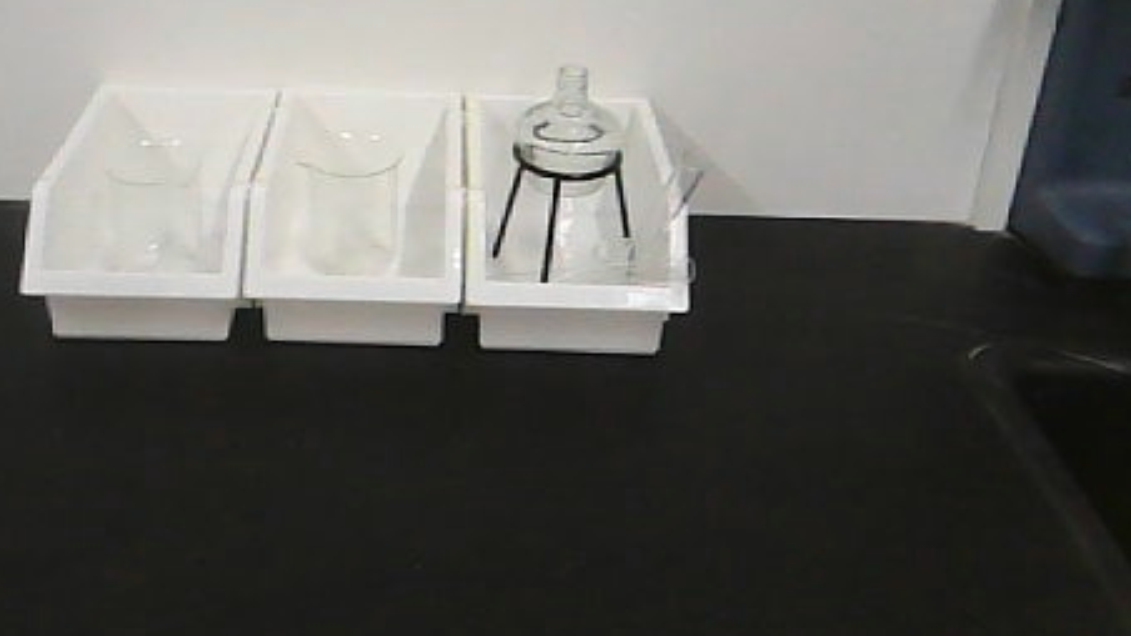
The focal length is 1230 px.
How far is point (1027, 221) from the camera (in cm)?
103.1
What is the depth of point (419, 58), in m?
1.044
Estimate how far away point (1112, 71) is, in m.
0.988
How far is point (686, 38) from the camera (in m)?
1.015
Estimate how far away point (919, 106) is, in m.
1.045
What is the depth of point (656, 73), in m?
1.031
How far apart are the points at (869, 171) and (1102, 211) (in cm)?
17.9
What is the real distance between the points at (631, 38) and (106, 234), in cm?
46.4
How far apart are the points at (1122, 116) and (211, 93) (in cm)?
74.8
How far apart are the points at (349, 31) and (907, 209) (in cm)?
51.4
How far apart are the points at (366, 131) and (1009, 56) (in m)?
0.533
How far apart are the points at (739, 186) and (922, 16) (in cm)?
20.3
